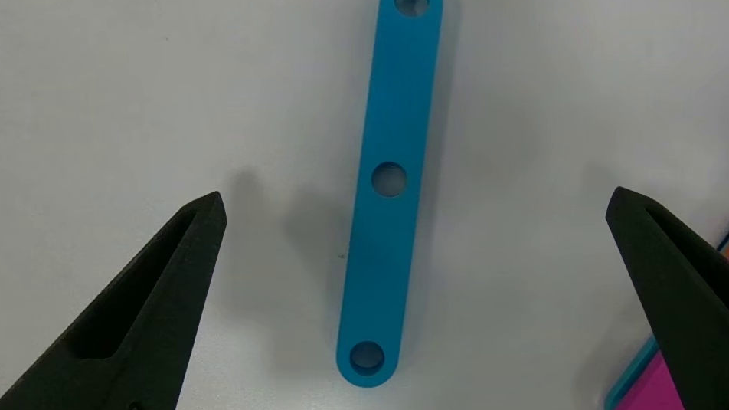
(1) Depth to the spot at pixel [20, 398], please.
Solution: 0.071m.
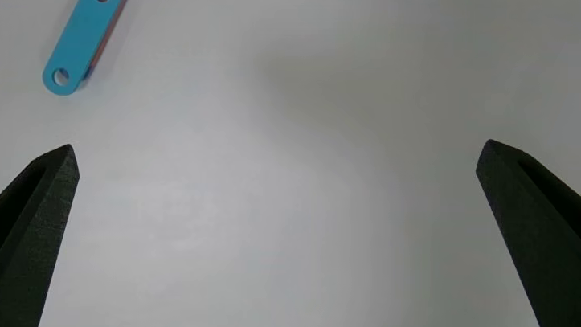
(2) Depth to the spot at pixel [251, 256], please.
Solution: 0.303m.
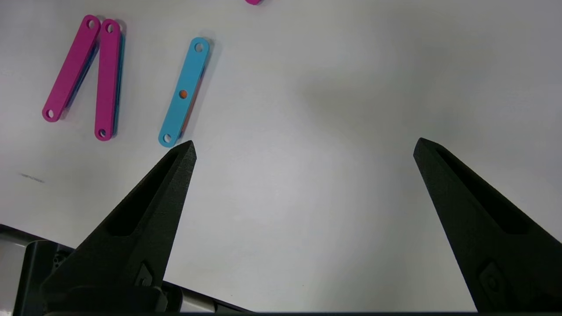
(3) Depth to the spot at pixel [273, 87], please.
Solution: 0.297m.
